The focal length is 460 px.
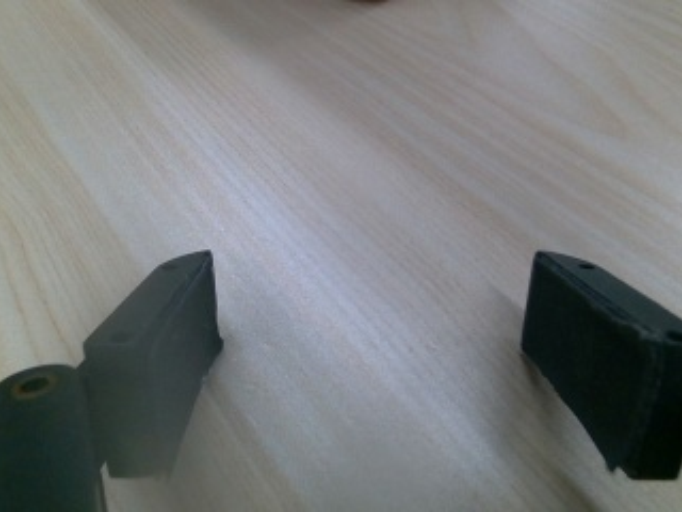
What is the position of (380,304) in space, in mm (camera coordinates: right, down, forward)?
(9, 12, 113)

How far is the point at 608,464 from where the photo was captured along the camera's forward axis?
0.073 m

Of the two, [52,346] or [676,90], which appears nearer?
[52,346]

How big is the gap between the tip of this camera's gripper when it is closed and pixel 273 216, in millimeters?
32

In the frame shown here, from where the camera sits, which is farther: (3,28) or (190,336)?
(3,28)

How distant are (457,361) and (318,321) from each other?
0.109 feet

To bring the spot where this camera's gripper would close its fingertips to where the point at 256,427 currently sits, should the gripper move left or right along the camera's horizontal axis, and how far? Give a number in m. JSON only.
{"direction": "left", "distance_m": 0.024}

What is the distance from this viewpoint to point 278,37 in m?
0.162

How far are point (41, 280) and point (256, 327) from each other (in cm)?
5.7

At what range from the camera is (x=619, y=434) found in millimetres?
71

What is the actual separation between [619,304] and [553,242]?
52mm

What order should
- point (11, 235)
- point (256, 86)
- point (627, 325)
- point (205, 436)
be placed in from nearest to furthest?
point (627, 325) → point (205, 436) → point (11, 235) → point (256, 86)

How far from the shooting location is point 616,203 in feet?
0.422

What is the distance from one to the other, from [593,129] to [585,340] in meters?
0.092

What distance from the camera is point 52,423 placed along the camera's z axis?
0.054 m

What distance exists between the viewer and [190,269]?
83 mm

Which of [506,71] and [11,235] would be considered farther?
[506,71]

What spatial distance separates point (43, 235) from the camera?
121mm

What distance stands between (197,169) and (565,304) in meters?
0.101

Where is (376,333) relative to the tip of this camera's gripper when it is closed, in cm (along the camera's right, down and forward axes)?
(0.2, 1.2, -0.4)

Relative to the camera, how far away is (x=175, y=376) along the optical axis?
71mm

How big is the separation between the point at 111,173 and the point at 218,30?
6.9 centimetres

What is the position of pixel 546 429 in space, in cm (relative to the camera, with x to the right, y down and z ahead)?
(4.4, 3.7, 9.9)

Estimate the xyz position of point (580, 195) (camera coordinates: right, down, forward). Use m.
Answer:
(0.067, -0.017, 0.130)

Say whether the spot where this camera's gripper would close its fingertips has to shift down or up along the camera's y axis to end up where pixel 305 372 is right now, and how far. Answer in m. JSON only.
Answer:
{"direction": "down", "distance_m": 0.020}

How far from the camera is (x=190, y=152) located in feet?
0.446

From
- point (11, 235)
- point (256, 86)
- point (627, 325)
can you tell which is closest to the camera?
point (627, 325)
